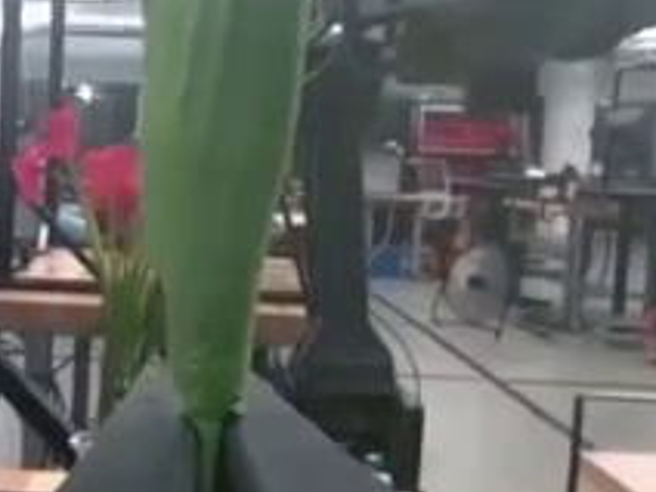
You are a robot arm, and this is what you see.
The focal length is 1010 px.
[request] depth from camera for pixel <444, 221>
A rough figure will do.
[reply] approximately 5.1 m
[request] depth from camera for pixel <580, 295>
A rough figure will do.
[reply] approximately 5.2 m
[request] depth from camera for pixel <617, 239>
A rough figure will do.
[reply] approximately 5.2 m
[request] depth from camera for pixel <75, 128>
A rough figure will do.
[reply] approximately 0.5 m
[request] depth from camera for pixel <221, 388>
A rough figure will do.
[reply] approximately 0.1 m
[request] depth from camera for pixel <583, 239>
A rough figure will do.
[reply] approximately 5.2 m
